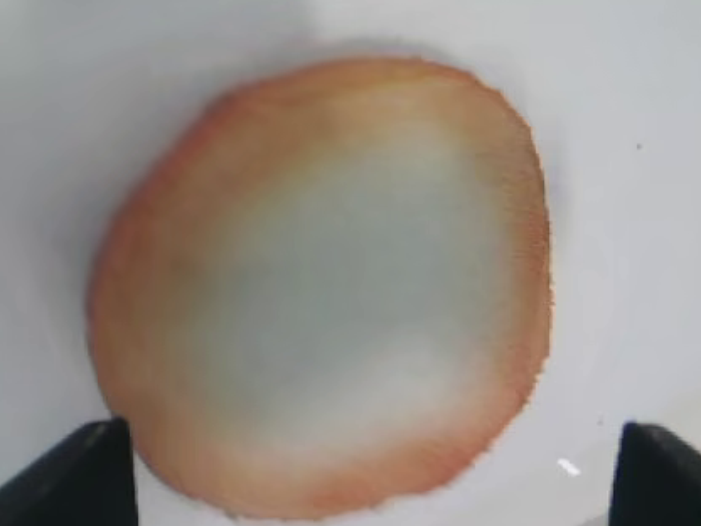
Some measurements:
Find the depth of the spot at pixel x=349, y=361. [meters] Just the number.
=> 0.160
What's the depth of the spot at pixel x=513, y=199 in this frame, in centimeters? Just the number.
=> 16.2
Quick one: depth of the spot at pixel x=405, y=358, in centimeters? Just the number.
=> 16.4
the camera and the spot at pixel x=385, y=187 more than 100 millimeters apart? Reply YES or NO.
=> YES
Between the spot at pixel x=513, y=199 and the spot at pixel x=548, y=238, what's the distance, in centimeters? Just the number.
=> 1.5
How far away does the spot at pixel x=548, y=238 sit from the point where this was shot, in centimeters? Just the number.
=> 17.1
